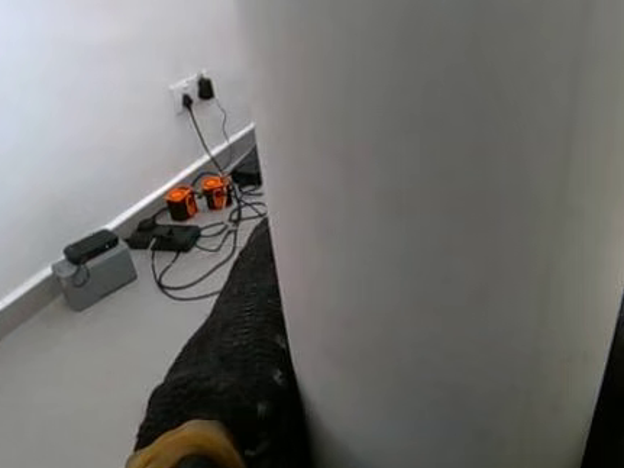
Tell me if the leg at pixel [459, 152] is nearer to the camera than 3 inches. Yes.
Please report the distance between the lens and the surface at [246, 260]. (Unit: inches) About 3.1 inches.
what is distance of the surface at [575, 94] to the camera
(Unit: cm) Maybe 4.7 centimeters.
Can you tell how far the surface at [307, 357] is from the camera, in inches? Estimated at 2.3 inches.
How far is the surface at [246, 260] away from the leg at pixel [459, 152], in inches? Roughly 1.4 inches in a straight line.
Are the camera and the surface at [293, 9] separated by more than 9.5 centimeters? No.
